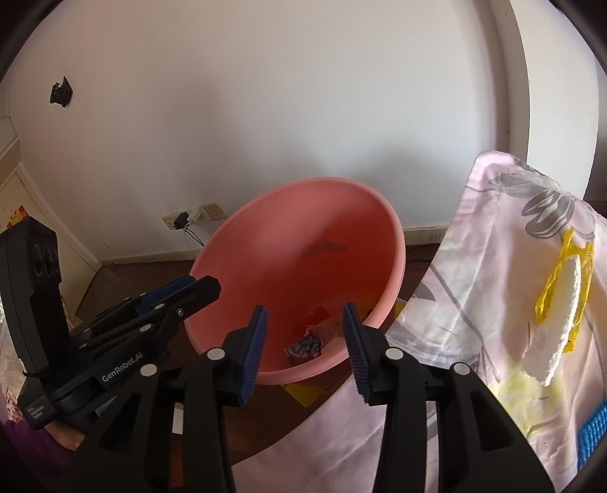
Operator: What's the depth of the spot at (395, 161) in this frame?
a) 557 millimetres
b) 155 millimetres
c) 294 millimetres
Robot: a
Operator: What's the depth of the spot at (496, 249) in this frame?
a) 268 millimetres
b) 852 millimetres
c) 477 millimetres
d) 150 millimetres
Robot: d
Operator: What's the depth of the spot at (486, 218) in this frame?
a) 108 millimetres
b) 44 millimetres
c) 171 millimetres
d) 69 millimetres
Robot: c
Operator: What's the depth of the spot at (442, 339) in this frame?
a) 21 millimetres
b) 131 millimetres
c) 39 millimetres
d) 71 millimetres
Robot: b
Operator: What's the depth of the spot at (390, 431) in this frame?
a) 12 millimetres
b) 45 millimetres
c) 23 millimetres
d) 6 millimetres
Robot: b
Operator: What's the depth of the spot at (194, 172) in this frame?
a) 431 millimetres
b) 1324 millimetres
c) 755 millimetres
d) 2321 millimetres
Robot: c
